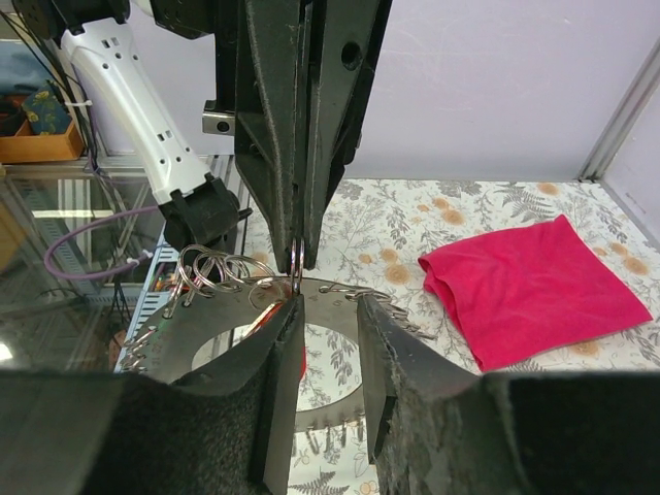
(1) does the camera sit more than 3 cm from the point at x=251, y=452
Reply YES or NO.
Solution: YES
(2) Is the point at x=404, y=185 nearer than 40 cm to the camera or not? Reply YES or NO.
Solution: NO
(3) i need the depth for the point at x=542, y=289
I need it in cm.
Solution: 58.1 cm
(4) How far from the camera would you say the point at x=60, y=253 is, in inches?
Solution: 23.5 in
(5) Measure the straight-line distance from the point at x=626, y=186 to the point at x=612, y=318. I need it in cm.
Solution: 38.6 cm
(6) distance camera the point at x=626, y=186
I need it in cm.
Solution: 80.0 cm
